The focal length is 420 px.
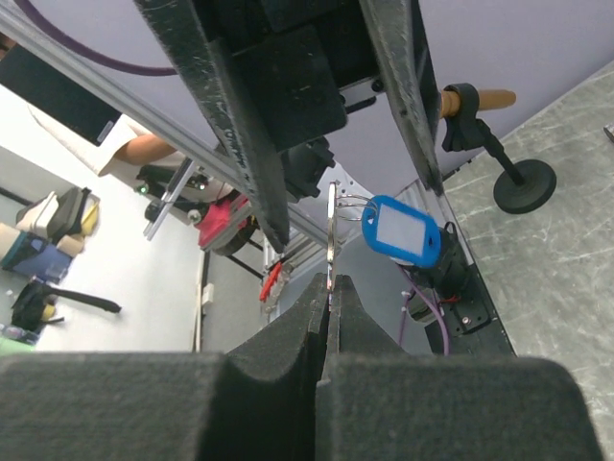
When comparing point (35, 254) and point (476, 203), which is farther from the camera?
point (35, 254)

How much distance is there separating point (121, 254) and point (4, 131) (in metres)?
1.081

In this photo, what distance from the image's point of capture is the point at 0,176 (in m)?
2.927

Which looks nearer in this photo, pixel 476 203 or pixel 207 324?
pixel 476 203

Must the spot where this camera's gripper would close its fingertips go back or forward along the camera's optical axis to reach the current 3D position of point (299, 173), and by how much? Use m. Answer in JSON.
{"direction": "forward", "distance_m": 0.390}

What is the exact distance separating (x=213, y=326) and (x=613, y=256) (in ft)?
8.399

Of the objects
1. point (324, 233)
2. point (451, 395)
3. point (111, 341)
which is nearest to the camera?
point (451, 395)

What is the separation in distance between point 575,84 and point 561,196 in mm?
283

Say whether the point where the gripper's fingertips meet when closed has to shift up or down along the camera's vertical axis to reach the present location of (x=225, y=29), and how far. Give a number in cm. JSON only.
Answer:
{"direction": "up", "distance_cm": 10.1}

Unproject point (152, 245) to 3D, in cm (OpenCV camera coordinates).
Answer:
(-112.1, 10.8, 316.7)

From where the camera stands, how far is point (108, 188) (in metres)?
3.229

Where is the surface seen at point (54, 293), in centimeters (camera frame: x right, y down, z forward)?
(-144.1, 36.1, 253.2)

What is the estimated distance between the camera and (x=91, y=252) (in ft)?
9.343

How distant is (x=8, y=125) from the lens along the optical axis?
2942mm

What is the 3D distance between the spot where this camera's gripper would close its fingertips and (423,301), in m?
0.636

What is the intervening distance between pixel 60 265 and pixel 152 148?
1.779 metres

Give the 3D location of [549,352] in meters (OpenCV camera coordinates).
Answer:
(0.341, 0.173, 0.552)

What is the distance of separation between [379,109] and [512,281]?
414 mm

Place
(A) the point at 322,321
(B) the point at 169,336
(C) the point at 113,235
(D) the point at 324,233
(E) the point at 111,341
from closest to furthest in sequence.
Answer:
(A) the point at 322,321, (D) the point at 324,233, (E) the point at 111,341, (B) the point at 169,336, (C) the point at 113,235

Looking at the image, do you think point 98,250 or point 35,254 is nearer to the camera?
point 35,254

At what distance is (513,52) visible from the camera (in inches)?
28.84

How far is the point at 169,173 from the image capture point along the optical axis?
1417 mm

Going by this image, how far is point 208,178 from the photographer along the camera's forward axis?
1.490 metres

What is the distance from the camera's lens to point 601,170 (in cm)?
62.3

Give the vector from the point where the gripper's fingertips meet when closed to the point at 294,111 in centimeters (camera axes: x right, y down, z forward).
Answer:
(-1.5, -7.3, 4.7)

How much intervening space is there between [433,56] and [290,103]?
0.651 metres

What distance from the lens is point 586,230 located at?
59.5 centimetres
